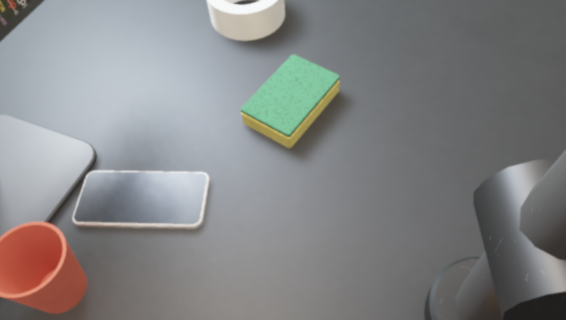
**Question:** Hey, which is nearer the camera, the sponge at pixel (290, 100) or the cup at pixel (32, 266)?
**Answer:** the cup

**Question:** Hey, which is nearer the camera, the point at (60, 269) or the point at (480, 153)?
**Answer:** the point at (60, 269)

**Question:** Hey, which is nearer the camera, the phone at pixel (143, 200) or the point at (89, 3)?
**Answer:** the phone at pixel (143, 200)

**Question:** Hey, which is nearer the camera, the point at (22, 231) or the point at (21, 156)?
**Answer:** the point at (22, 231)

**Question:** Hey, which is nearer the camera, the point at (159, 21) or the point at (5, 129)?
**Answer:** the point at (5, 129)

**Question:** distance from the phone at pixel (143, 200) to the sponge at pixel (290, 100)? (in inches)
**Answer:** 8.2 inches

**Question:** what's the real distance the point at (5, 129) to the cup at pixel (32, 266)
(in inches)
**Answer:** 8.5 inches

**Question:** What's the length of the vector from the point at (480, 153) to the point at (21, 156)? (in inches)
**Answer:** 21.6 inches

